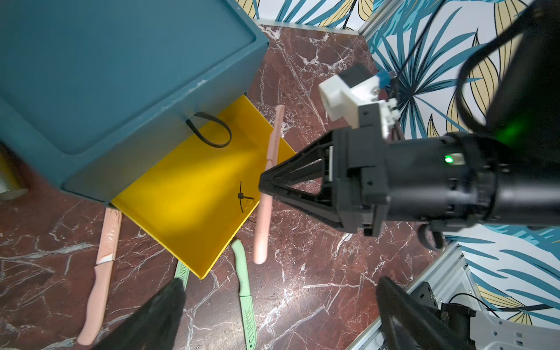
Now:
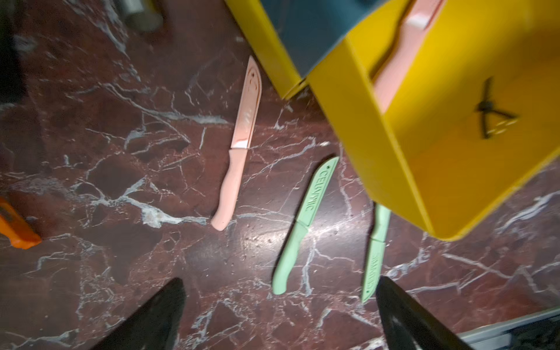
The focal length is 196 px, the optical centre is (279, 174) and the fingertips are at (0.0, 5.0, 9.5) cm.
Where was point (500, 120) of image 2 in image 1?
[249, 201]
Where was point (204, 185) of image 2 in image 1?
[70, 306]
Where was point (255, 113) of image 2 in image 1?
[117, 231]
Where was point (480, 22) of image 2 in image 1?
[231, 159]
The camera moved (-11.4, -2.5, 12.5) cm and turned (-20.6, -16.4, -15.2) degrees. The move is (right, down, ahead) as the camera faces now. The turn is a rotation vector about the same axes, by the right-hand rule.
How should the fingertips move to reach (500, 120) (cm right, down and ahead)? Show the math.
Same point in image 1: (249, 201)
Lens distortion: small
Without the rotation = (249, 201) rotated by (20.6, 16.4, 15.2) degrees = (309, 129)
Parallax in x = 309 - 500 = -191 px
Pixels from centre = 309 - 279 = 30 px
Depth = (focal length × move right - pixels from centre × move ahead) / parallax = (196 × (-11.4) - 30 × 12.5) / (-191) = (-2234.4 - 375) / (-191) = -2609.4 / (-191) = 13.7 cm
Right of the camera ≈ 15.5 cm
Down from the camera ≈ -3.6 cm
From the fingertips = (right, down, depth) - fingertips = (15.5, -3.6, 13.7) - (0.0, 5.0, 9.5) = (15.5, -8.6, 4.2) cm
Is that point where the fingertips would close? no
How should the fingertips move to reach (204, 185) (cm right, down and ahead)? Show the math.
Same point in image 1: (70, 306)
Lens distortion: small
Without the rotation = (70, 306) rotated by (20.6, 16.4, 15.2) degrees = (166, 171)
Parallax in x = 166 - 204 = -38 px
Pixels from centre = 166 - 279 = -113 px
Depth = (focal length × move right - pixels from centre × move ahead) / parallax = (196 × (-11.4) - (-113) × 12.5) / (-38) = (-2234.4 - (-1412.5)) / (-38) = -821.9 / (-38) = 21.6 cm
Right of the camera = (x - centre x) × depth / focal length = (204 - 279) × 21.6 / 196 = -8.3 cm
Down from the camera = (y - centre y) × depth / focal length = (185 - 174) × 21.6 / 196 = 1.2 cm
From the fingertips = (right, down, depth) - fingertips = (-8.3, 1.2, 21.6) - (0.0, 5.0, 9.5) = (-8.3, -3.8, 12.1) cm
Is that point where the fingertips would close? no
